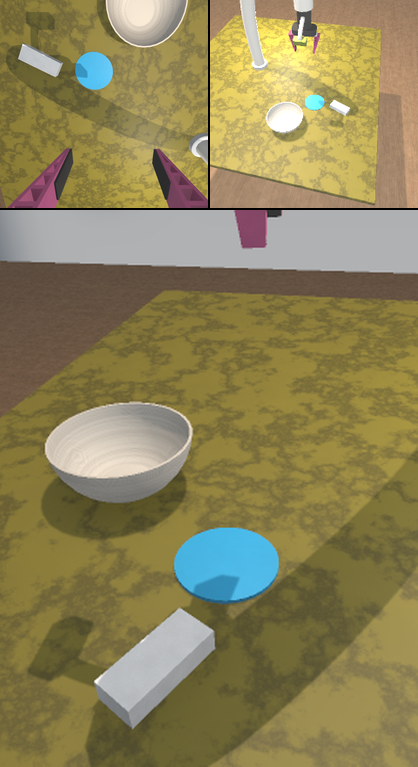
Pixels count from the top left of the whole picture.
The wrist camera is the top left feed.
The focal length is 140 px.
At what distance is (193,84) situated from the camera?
15.21 inches

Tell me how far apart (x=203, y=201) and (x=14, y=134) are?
1.666 ft

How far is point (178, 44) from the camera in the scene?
0.348 metres

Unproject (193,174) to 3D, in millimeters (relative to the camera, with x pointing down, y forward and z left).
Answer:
(281, 521, -357)

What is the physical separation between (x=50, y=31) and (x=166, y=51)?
295 mm

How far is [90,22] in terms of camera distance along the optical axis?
1.102 ft

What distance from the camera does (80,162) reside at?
0.497 m

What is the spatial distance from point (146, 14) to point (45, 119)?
395 mm

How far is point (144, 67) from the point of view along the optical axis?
371 millimetres

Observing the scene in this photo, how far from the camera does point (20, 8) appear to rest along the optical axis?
13.01 inches

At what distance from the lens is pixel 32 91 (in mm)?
403

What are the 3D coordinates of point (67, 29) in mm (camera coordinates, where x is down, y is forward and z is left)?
(-178, 344, 87)

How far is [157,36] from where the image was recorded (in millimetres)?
313

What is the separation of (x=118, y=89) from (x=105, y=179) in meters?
0.353
